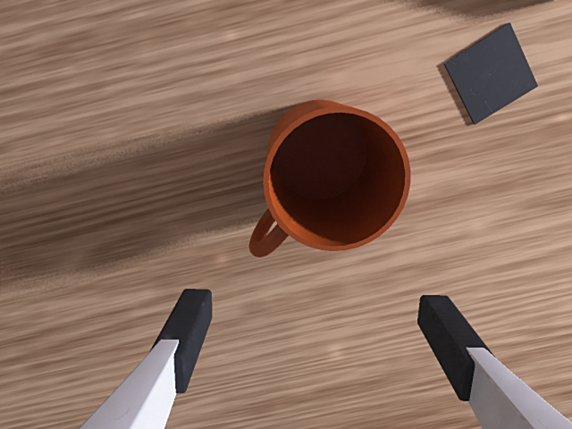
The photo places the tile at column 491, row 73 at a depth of three hundred thirteen millimetres.
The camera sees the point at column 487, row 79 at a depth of three hundred fourteen millimetres.
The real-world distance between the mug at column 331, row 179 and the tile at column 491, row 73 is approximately one hundred forty-one millimetres.
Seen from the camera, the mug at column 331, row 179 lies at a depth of three hundred thirty-three millimetres.
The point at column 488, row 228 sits three hundred fifty-two millimetres from the camera.
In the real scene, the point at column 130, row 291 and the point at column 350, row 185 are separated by two hundred seven millimetres, point to point.
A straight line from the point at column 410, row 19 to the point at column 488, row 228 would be one hundred seventy-eight millimetres long.
